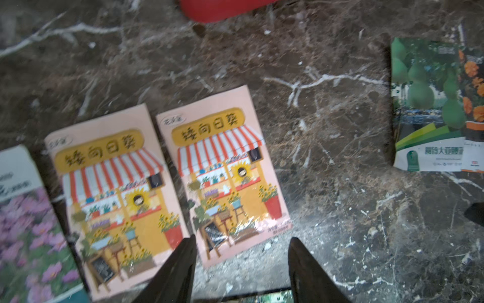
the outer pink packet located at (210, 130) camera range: 7.9 in
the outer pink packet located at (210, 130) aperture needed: 4.1 in
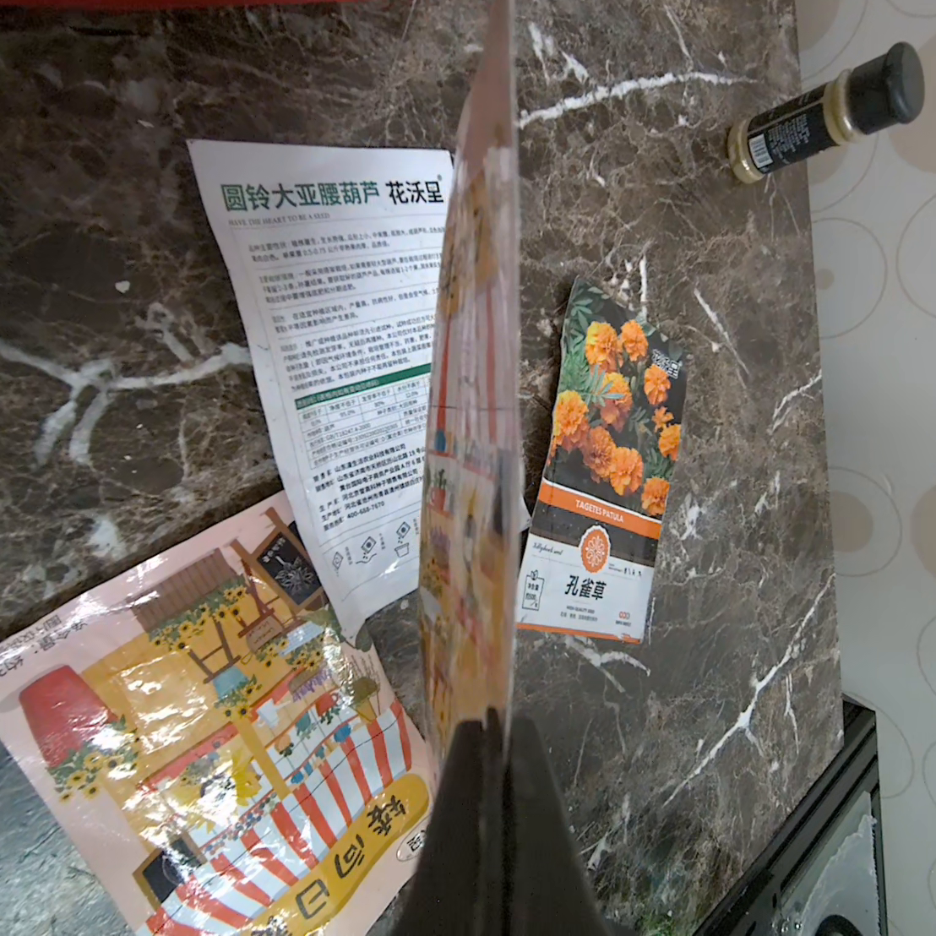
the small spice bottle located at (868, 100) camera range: 12.9 in
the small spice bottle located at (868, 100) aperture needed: 1.4 in
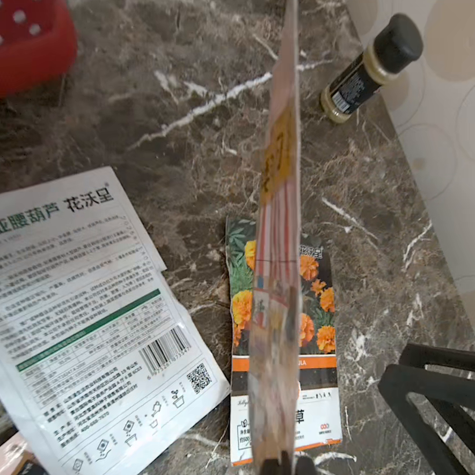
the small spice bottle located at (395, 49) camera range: 12.5 in
